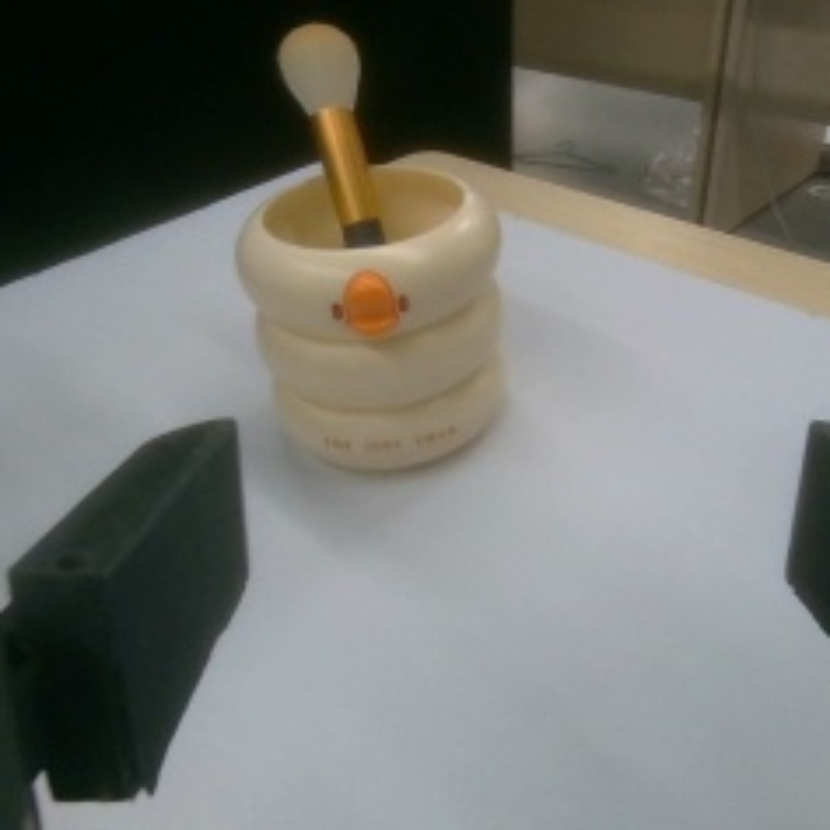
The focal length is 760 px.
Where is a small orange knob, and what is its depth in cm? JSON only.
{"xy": [365, 299], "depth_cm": 25.8}
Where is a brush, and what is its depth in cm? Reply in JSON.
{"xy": [334, 131], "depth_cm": 30.7}
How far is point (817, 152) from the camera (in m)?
2.074
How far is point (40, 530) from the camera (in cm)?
30.9
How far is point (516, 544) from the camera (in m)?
0.285
